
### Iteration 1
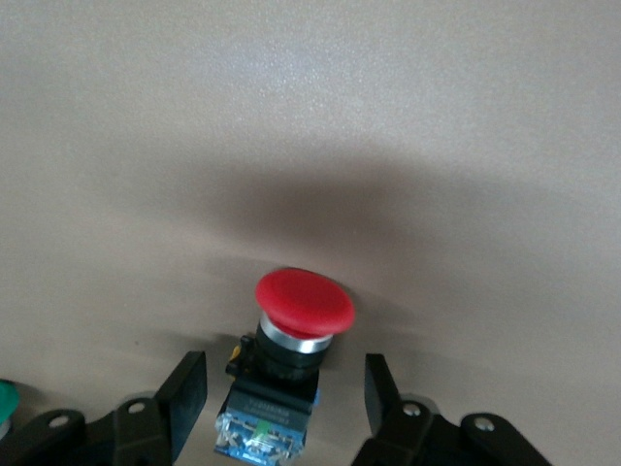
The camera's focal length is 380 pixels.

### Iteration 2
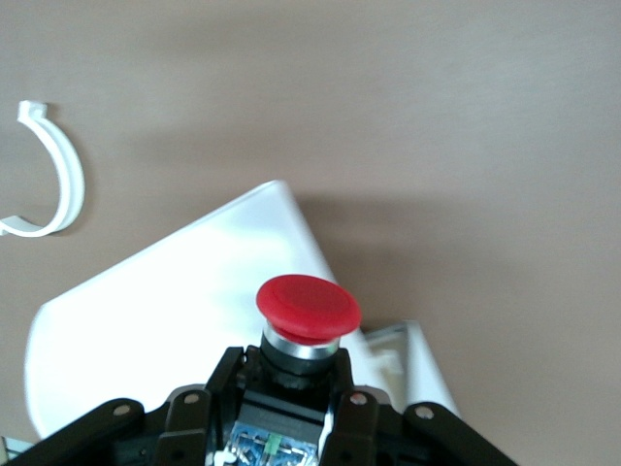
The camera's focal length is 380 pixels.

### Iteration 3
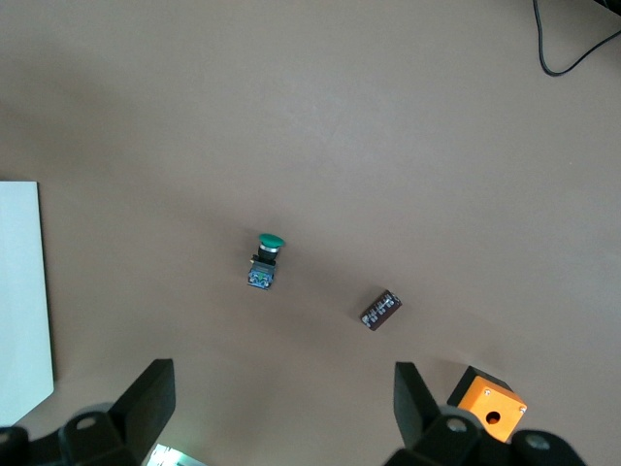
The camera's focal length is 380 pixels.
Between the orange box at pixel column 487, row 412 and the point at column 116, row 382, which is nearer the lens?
The orange box at pixel column 487, row 412
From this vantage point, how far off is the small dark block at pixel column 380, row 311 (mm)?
570mm
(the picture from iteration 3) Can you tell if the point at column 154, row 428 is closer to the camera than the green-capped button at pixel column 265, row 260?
Yes
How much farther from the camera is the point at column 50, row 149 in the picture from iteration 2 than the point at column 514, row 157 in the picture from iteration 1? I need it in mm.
323mm
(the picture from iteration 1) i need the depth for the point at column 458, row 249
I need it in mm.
153mm
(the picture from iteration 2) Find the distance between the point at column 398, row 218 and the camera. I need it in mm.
393mm
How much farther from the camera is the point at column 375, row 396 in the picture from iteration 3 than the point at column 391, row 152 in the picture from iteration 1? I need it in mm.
475mm
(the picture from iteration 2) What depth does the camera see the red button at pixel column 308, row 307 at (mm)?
138mm
